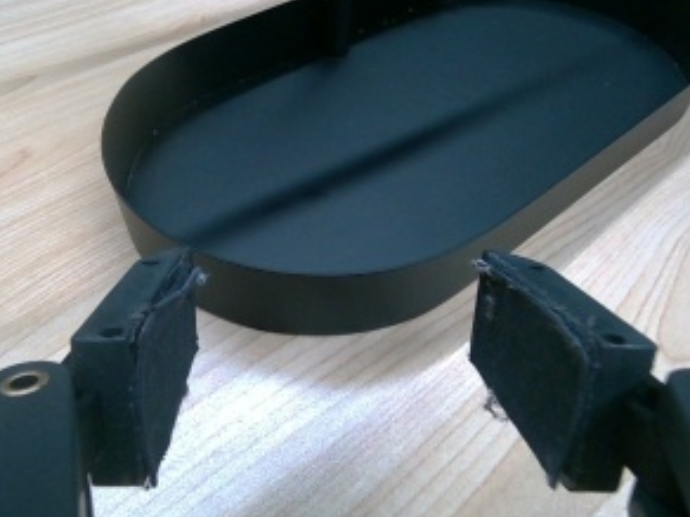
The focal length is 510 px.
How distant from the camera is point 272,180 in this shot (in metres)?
0.202

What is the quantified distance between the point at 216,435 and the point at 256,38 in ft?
0.598

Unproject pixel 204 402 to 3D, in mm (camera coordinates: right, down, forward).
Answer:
(-40, 41, 143)

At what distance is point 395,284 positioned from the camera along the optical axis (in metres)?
0.146

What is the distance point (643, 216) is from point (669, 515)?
0.164 meters

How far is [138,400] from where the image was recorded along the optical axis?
68mm

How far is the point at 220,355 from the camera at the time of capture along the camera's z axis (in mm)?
153

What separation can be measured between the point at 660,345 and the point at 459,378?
64mm

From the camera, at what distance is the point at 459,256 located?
15.2 centimetres

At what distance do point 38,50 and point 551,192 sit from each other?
271 mm

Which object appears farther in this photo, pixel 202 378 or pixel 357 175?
pixel 357 175

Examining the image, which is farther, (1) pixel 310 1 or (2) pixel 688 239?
(1) pixel 310 1

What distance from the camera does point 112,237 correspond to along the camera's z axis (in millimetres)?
181

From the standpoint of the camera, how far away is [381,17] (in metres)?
0.291

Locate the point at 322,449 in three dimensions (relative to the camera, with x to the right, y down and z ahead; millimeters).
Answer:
(-6, 51, 138)

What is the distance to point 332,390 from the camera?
0.149 m

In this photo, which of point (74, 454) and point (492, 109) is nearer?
point (74, 454)
